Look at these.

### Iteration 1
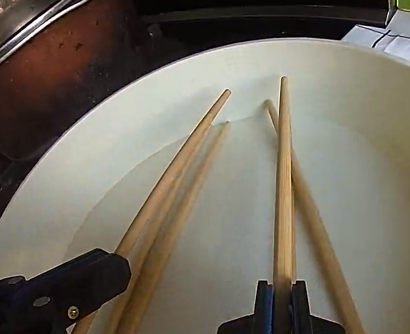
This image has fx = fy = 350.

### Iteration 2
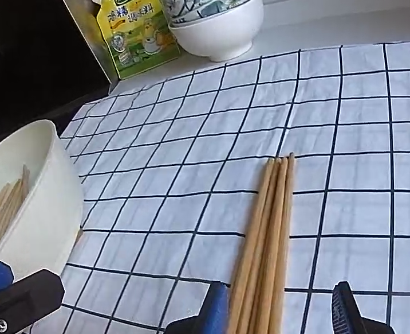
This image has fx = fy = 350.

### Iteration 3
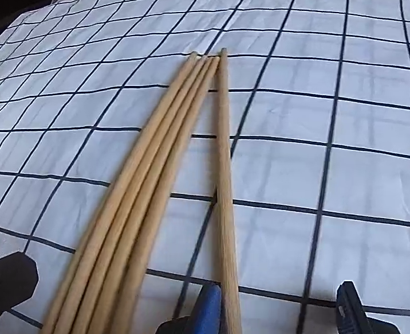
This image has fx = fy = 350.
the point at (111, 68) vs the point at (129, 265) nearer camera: The point at (129, 265).
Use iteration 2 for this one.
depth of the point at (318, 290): 7.3 inches.
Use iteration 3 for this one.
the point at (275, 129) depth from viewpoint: 7.0 inches.
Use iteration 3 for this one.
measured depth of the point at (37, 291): 5.8 inches.
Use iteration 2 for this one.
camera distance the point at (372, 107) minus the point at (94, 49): -11.1 inches.
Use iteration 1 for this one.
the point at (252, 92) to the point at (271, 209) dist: 3.4 inches.
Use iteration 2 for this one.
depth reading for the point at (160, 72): 22.1 inches.
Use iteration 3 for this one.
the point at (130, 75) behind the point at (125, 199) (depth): 3.2 inches.
